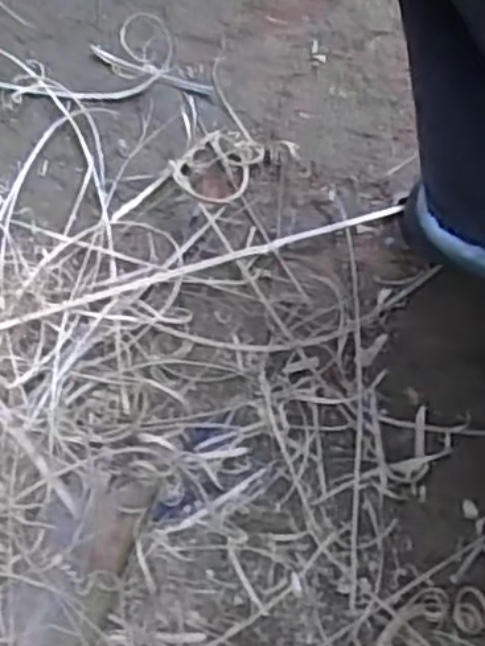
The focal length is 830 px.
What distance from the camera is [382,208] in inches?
24.26

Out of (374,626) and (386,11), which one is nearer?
(374,626)

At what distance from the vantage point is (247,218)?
594 mm

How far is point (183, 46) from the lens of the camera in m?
0.61

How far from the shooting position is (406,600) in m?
0.56

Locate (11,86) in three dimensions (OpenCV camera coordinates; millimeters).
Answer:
(-172, -177, 592)

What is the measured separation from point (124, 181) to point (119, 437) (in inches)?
7.08

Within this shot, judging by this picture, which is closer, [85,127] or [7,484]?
[7,484]

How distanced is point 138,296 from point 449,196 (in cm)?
21.4

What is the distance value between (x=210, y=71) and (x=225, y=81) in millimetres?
13

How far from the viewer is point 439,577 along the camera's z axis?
22.37 inches

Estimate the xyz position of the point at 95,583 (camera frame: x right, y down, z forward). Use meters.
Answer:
(-0.090, 0.156, 0.513)

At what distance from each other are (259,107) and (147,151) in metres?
0.09

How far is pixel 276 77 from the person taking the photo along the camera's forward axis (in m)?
0.62

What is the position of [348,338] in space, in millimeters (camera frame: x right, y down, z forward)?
(72, 9, 583)

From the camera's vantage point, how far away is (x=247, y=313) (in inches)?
22.72

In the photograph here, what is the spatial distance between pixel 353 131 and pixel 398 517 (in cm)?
27.6

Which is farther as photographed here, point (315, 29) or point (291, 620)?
point (315, 29)

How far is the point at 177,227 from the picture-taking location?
0.59m

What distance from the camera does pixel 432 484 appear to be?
0.58 meters

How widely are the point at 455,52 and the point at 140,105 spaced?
294 millimetres
